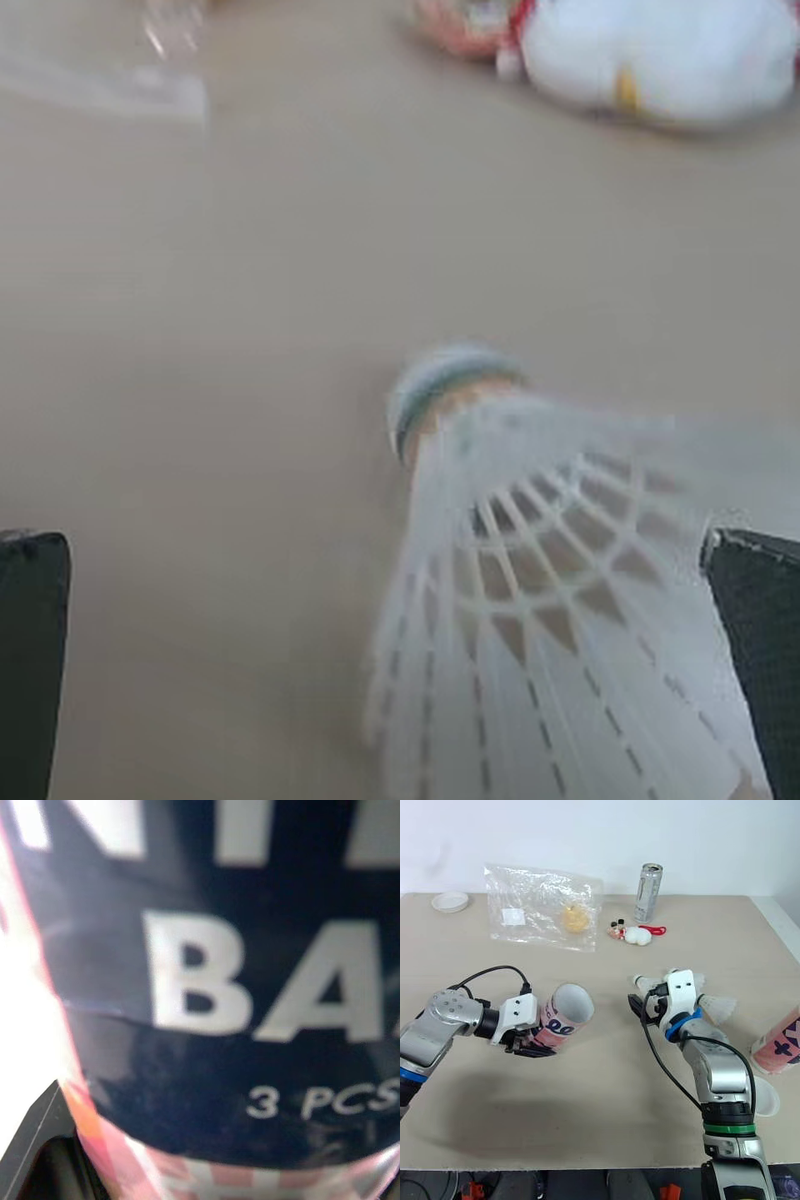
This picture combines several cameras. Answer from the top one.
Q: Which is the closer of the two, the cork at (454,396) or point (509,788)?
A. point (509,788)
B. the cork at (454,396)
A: A
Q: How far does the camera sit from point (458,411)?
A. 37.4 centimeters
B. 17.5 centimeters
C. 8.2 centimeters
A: B
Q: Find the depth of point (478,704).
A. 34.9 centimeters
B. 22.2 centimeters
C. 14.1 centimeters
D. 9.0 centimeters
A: C
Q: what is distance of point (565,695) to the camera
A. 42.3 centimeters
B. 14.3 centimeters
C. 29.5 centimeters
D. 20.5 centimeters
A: B
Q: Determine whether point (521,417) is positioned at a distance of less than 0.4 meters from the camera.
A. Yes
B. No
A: A
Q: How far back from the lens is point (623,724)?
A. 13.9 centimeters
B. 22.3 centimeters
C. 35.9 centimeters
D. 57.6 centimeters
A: A
